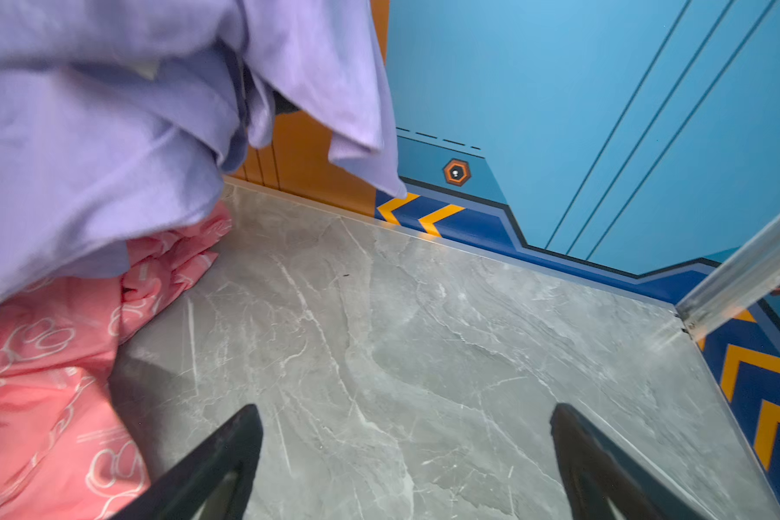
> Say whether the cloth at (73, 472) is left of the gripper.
yes
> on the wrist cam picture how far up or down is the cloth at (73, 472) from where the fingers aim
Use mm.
147 mm down
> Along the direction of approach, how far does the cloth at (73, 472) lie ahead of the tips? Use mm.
around 65 mm
